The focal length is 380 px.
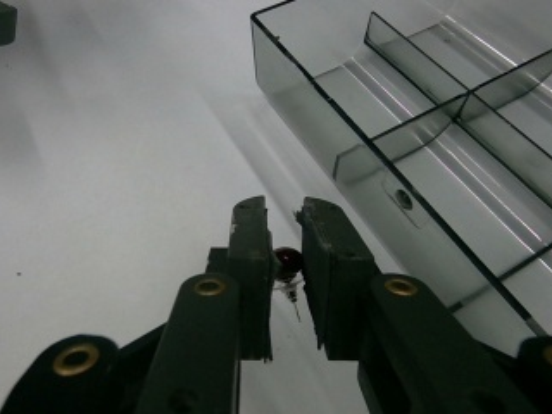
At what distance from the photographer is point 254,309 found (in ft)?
0.250

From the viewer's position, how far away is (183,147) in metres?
0.168

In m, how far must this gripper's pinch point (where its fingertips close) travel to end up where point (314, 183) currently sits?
0.051

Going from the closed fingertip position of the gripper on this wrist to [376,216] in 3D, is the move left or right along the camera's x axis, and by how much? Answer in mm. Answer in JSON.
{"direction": "right", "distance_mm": 32}

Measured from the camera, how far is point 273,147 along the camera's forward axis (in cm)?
16.8

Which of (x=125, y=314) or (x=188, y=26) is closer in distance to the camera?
(x=125, y=314)

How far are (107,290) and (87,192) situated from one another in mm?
47

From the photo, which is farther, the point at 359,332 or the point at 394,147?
the point at 394,147

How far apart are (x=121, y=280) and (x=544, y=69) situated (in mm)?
197

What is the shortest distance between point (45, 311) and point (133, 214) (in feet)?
0.157

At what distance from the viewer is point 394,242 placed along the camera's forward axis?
0.126 meters

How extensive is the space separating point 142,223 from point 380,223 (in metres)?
0.092

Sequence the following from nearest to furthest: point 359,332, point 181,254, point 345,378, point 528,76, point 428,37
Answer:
point 359,332, point 345,378, point 181,254, point 528,76, point 428,37

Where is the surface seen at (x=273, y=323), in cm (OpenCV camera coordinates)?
(-0.1, 3.9, 12.6)

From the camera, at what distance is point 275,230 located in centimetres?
14.8

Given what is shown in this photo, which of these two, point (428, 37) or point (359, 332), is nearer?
point (359, 332)

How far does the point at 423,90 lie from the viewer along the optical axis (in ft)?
0.553

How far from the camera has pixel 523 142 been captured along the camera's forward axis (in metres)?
0.139

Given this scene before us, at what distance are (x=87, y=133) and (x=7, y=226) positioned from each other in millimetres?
54

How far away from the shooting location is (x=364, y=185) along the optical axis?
4.86 inches

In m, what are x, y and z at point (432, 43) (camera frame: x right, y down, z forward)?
(0.080, -0.084, 0.197)

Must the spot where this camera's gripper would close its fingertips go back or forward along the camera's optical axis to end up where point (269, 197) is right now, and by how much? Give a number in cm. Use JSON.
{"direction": "forward", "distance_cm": 4.3}

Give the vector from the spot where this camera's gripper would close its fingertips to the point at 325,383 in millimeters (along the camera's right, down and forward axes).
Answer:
(14, 49, 8)

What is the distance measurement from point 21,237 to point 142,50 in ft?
0.384

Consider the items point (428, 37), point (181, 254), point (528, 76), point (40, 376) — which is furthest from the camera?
point (428, 37)

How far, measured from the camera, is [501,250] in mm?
142

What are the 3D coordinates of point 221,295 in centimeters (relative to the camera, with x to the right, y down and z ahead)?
(-1.0, 1.6, 6.7)
